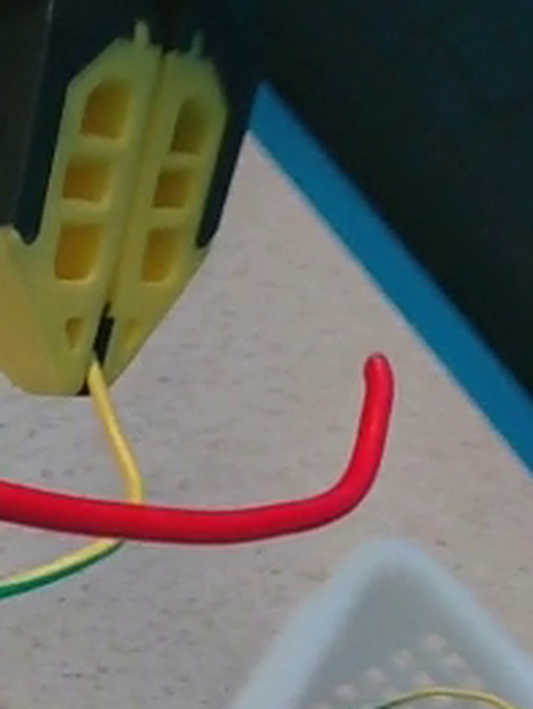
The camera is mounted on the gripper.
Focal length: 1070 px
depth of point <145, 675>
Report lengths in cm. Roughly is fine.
40 cm
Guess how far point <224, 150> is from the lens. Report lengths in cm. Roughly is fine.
20 cm
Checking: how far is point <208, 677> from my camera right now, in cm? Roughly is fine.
42 cm
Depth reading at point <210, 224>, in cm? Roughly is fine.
20 cm
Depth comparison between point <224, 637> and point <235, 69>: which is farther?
point <224, 637>
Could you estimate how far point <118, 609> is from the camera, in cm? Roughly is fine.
41 cm
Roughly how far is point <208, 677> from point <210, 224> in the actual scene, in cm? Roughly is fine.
27 cm
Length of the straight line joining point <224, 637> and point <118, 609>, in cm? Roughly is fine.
5 cm
